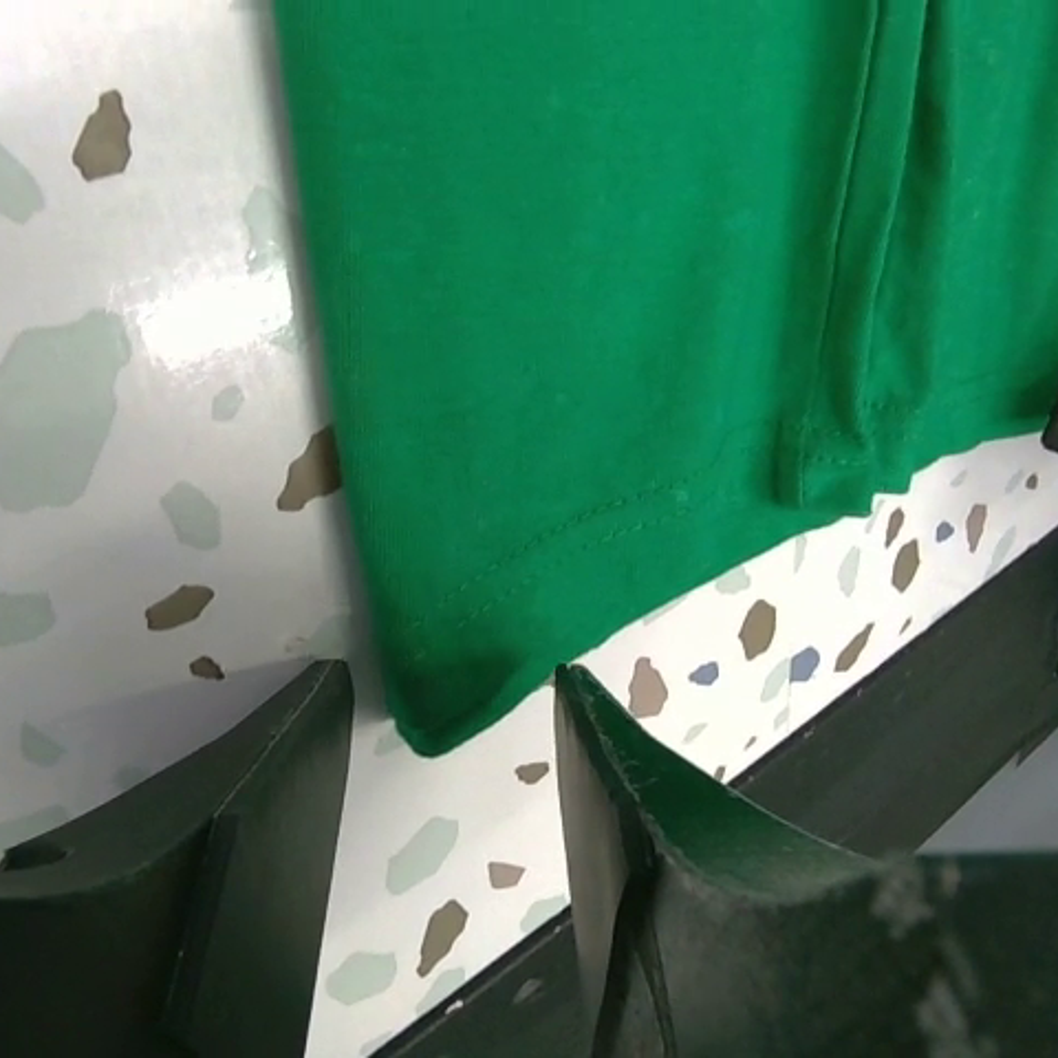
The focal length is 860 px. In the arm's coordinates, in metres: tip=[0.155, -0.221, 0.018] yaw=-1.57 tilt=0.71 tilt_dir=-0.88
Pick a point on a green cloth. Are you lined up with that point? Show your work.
Green cloth: at (675, 274)
Where the gripper would land if lowered straight down: (431, 661)
Error right in the image ≈ 0.058 m
Error up in the image ≈ 0.062 m
Image right, in the arm's axes = (cos(yaw), sin(yaw)) = (cos(-1.57), sin(-1.57)) = (0.001, -1.000)
Image up, in the arm's axes = (-sin(yaw), cos(yaw)) = (1.000, 0.001)
Move = error right × image right + error up × image up = 0.058 × (0.001, -1.000) + 0.062 × (1.000, 0.001) = (0.062, -0.058) m
Target = tip + move = (0.155, -0.221) + (0.062, -0.058) = (0.217, -0.279) m
Length of the move = √(0.062² + (-0.058)²) = 0.085 m
Lined up (within 0.02 m)? 0.085 ≥ 0.02, so no
